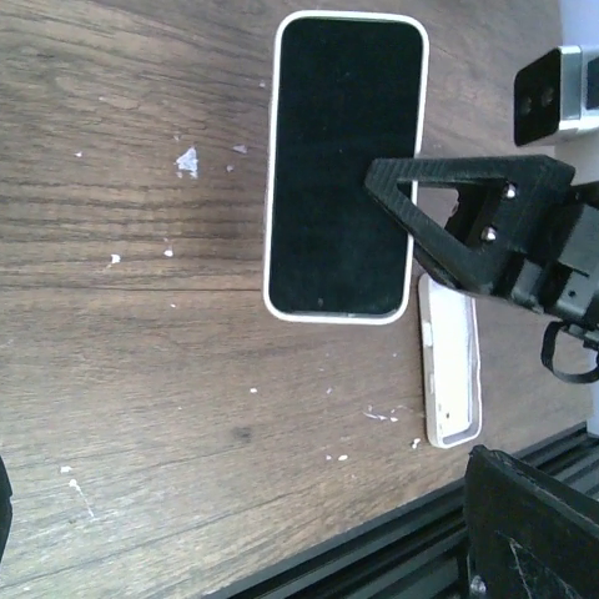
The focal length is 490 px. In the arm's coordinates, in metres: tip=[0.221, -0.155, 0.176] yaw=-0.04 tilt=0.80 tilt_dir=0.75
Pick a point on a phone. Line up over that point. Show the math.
Phone: pixel (348, 69)
Spot straight below the gripper: (28, 408)
Error right in the image ≈ 0.120 m
Error up in the image ≈ 0.162 m
Image right, in the arm's axes = (cos(yaw), sin(yaw)) = (cos(-0.04), sin(-0.04)) = (0.999, -0.040)
Image up, in the arm's axes = (-sin(yaw), cos(yaw)) = (0.040, 0.999)
Move = error right × image right + error up × image up = 0.120 × (0.999, -0.040) + 0.162 × (0.040, 0.999) = (0.126, 0.157) m
Goal = tip + move = (0.221, -0.155) + (0.126, 0.157) = (0.347, 0.002) m
Length of the move = √(0.126² + 0.157²) = 0.201 m
Lined up before moving (within 0.02 m)? 0.201 ≥ 0.02, so no
